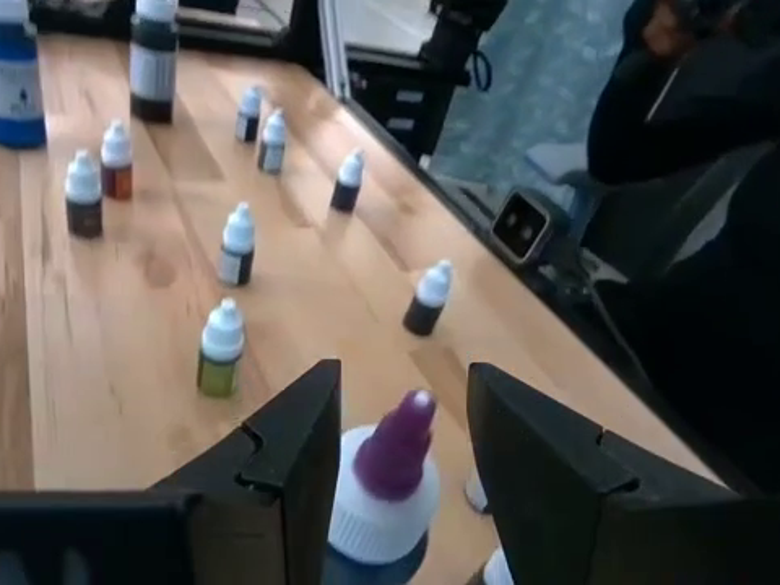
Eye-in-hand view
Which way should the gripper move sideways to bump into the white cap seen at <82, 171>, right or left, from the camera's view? left
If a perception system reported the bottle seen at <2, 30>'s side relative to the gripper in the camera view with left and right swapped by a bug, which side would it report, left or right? right
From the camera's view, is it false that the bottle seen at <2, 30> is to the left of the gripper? no
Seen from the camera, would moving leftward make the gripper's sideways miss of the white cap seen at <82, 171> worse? no
